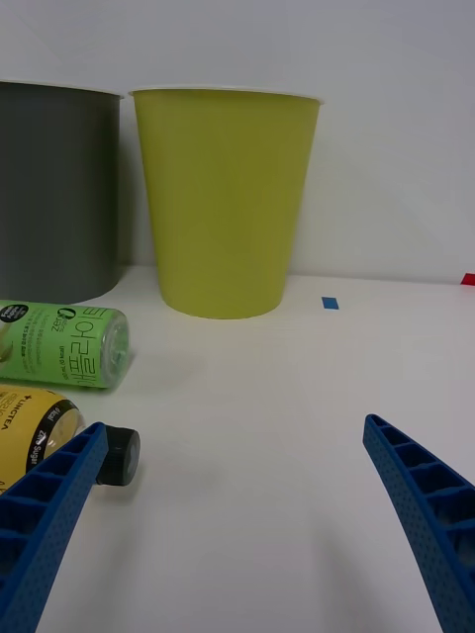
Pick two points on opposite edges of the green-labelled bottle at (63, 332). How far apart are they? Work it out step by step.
Physical span ≈ 6.0 cm
Edge pixels: (60, 382), (66, 305)
Span in the image = sqrt((66 - 60)^2 + (382 - 305)^2) = 77 px
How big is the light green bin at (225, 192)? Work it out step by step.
Physical span ≈ 22.7 cm
Edge pixels: (226, 89), (226, 317)
Span in the image = 317 - 89 = 228 px
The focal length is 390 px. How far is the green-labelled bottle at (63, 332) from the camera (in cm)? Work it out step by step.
Depth = focal length * physical span / span in the image = 390 * 6.0 / 77 = 30.4 cm
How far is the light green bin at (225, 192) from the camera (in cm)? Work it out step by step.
Depth = focal length * physical span / span in the image = 390 * 22.7 / 228 = 38.8 cm
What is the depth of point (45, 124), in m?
0.365
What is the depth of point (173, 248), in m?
0.422
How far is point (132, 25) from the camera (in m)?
0.461
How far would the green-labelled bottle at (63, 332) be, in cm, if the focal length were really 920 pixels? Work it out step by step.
Depth = focal length * physical span / span in the image = 920 * 6.0 / 77 = 71.7 cm
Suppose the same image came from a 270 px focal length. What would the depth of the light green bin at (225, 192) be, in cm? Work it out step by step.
Depth = focal length * physical span / span in the image = 270 * 22.7 / 228 = 26.9 cm
